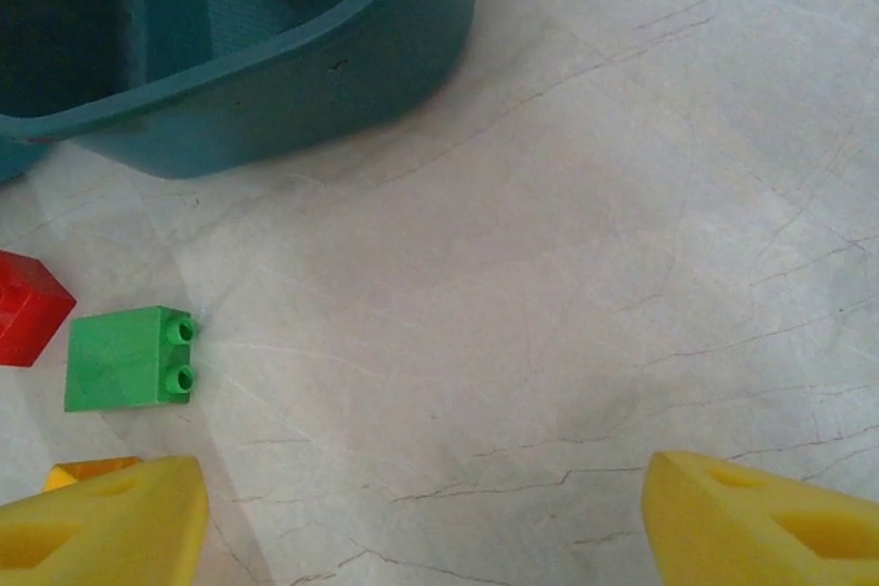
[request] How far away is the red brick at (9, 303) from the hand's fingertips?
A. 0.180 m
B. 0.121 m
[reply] A. 0.180 m
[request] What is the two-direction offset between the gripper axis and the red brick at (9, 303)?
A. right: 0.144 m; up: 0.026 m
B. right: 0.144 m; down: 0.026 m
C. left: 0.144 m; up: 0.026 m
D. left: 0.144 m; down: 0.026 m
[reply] D. left: 0.144 m; down: 0.026 m
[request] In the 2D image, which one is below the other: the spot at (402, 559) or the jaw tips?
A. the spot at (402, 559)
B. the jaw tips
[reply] A. the spot at (402, 559)
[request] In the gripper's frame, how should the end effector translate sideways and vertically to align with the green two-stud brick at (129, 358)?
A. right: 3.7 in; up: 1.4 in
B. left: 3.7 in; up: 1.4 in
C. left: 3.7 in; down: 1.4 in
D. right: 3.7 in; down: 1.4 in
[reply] C. left: 3.7 in; down: 1.4 in
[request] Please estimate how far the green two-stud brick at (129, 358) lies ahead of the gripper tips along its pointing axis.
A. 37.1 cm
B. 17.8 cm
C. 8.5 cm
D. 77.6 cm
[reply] C. 8.5 cm
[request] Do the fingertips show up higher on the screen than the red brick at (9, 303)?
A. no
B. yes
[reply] A. no
